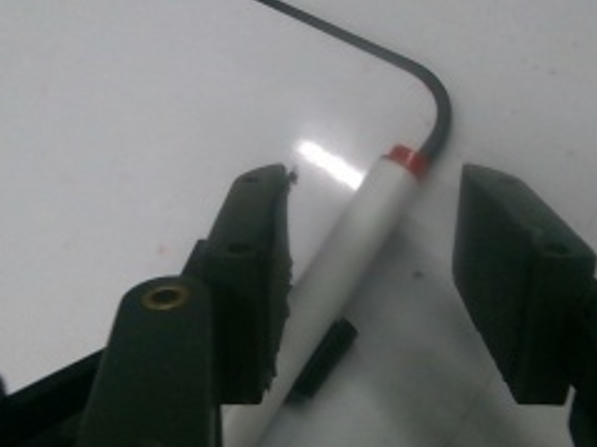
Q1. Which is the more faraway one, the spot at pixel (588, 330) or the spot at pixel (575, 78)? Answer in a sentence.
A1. The spot at pixel (575, 78) lies farther out.

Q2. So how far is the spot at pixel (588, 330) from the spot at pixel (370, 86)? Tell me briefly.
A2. About 9.2 cm apart.

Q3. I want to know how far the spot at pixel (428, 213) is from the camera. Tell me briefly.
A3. Roughly 12.4 cm from the viewpoint.

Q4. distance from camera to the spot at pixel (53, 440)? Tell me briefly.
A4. Approximately 6.4 cm.

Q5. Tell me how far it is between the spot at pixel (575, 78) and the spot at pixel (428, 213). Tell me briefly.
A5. Roughly 5.4 cm in a straight line.

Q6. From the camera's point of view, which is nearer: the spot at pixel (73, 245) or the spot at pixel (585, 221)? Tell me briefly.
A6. Going with the spot at pixel (585, 221).

